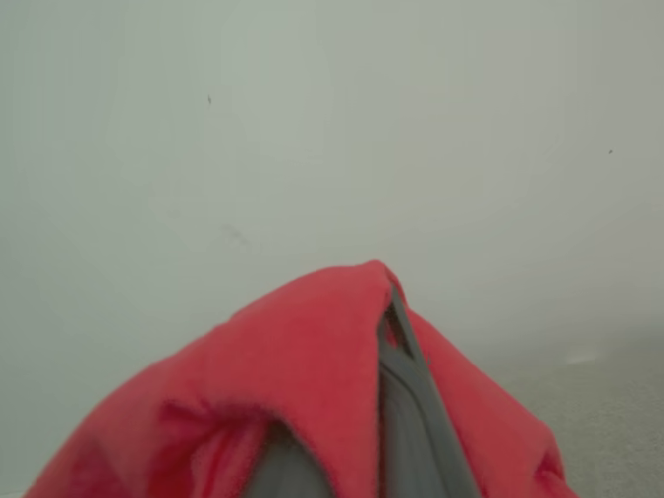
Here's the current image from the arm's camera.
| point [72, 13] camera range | 441 millimetres. |
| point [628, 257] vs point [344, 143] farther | Point [628, 257]. |
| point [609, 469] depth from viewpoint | 253 millimetres. |
